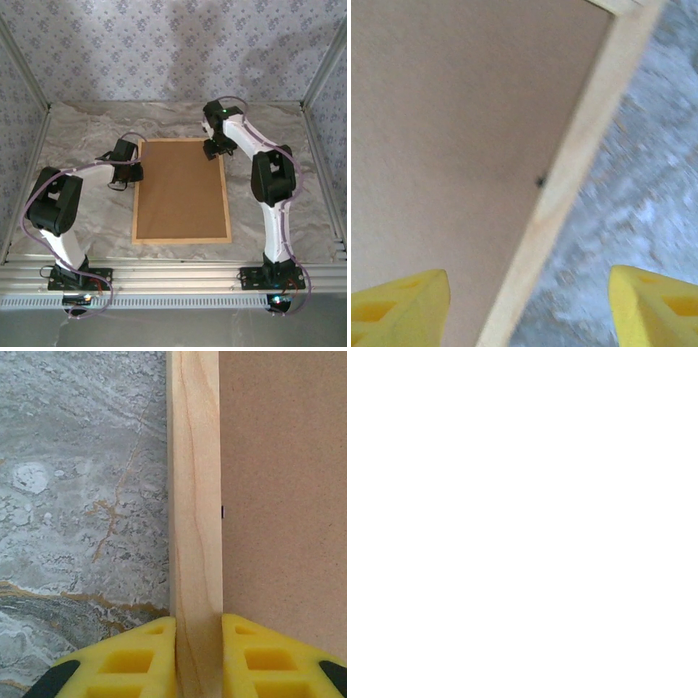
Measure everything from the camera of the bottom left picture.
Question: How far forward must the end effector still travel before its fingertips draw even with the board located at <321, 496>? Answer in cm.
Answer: 3.8

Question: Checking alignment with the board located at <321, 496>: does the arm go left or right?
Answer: right

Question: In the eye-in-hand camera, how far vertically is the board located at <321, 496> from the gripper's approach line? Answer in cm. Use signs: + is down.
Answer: -3.4

